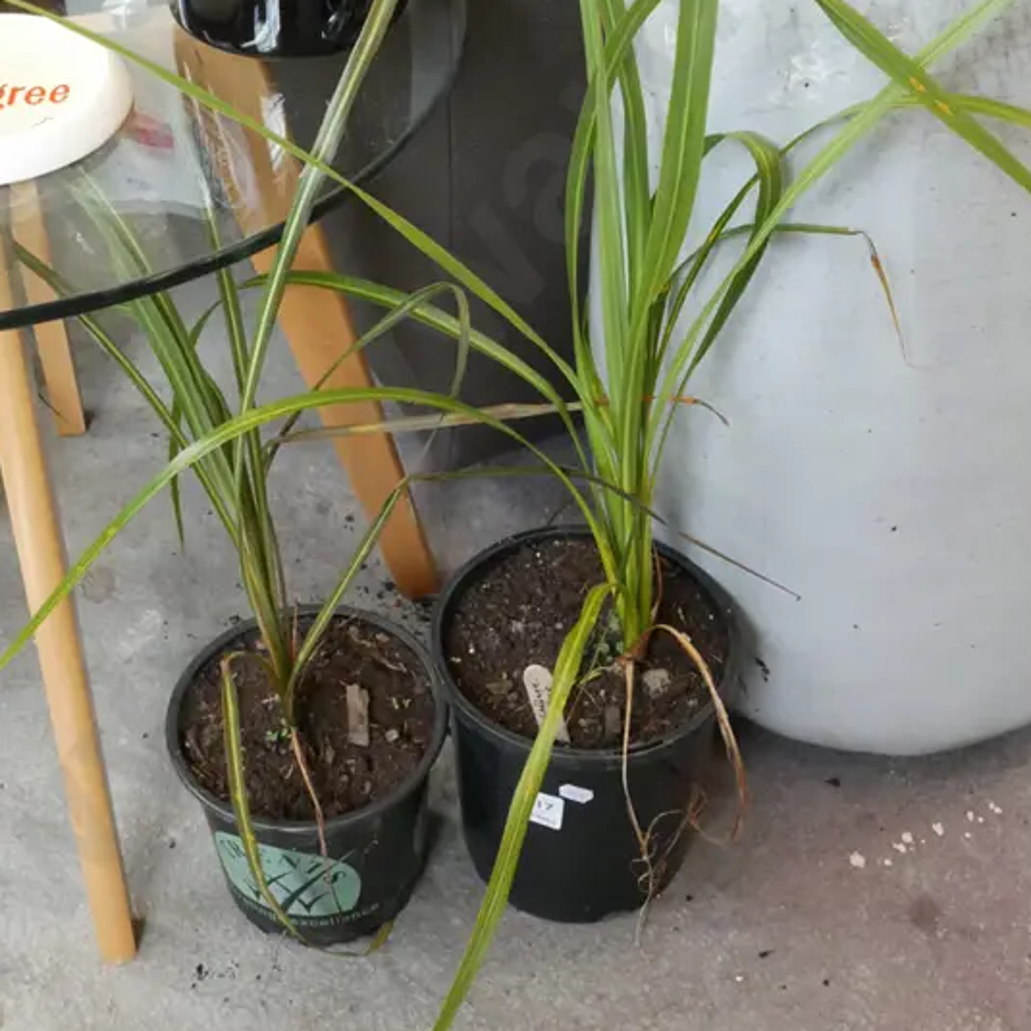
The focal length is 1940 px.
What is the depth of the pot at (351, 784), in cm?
119.8
